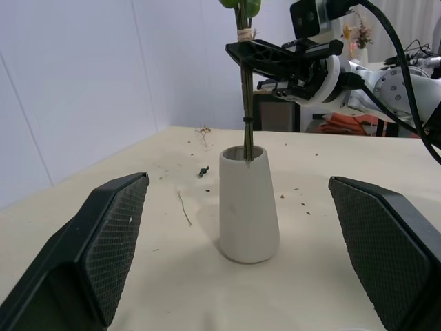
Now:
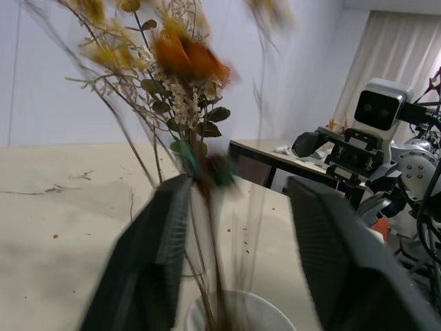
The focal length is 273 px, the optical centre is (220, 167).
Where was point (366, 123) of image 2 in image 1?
moved
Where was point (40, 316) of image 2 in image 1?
out of view
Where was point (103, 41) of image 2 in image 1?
moved
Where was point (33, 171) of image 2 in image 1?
hidden
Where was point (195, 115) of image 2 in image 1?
moved
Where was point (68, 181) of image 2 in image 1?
hidden
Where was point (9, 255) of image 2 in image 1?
hidden
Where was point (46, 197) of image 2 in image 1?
hidden
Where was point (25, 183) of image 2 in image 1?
hidden
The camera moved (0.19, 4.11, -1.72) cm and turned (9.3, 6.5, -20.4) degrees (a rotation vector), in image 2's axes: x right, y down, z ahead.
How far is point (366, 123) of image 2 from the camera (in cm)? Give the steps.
Same point in image 1: it moved, so can't triangulate
Depth by eye: about 29.0 cm
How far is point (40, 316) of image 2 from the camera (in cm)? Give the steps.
Same point in image 1: out of view, so can't triangulate
Depth by eye: about 25.4 cm
